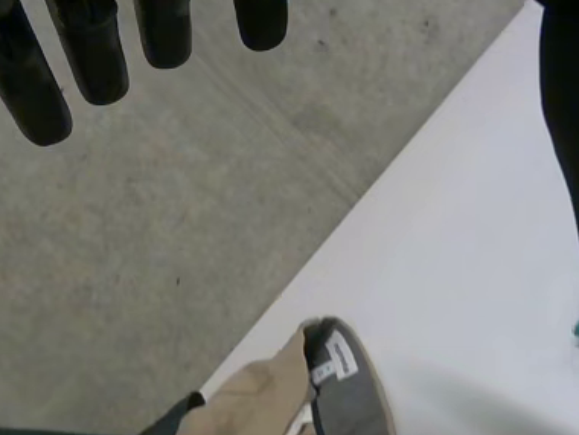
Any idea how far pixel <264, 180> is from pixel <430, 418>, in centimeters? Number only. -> 41.1
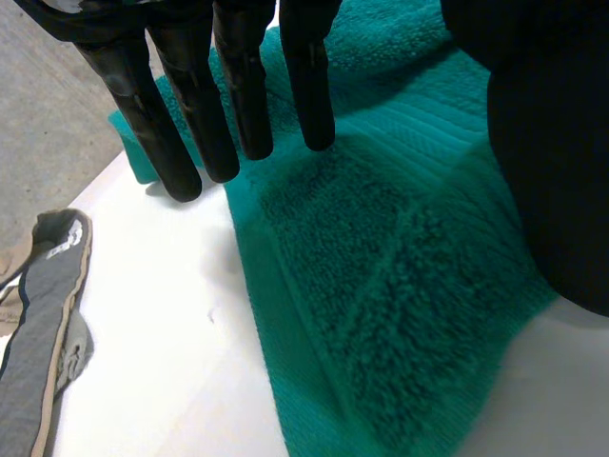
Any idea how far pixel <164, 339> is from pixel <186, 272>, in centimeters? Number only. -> 3.8
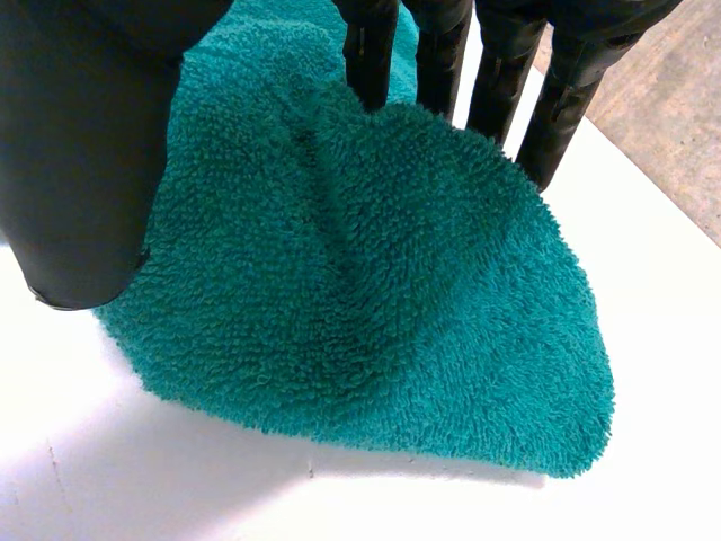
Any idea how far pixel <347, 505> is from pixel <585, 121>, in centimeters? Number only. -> 66.1
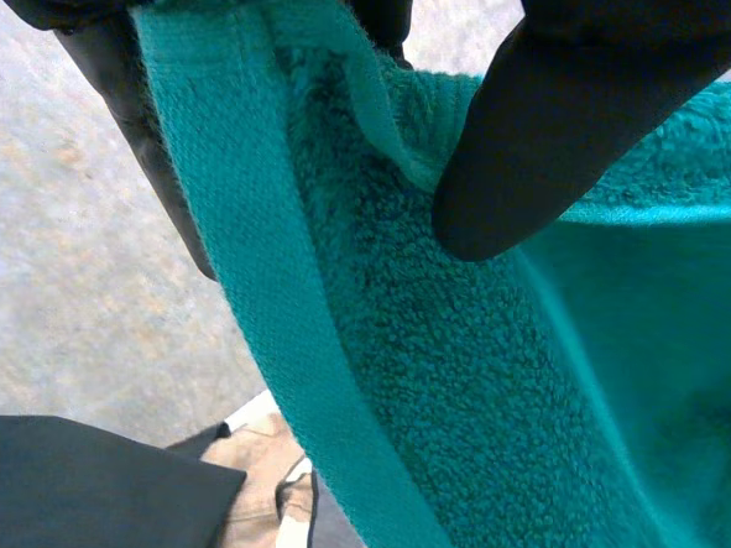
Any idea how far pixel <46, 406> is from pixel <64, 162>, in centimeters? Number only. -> 31.5
